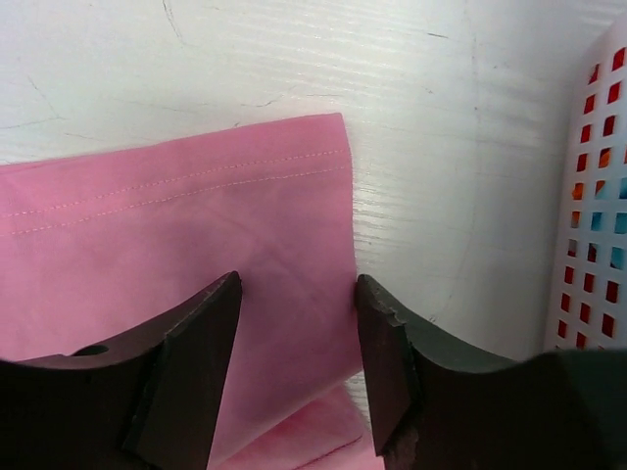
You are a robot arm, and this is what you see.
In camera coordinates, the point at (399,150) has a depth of 151 mm.
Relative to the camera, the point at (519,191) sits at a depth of 159 mm.
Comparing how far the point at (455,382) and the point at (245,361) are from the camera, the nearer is the point at (455,382).
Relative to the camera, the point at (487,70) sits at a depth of 152 mm.
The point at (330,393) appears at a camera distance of 154 mm.
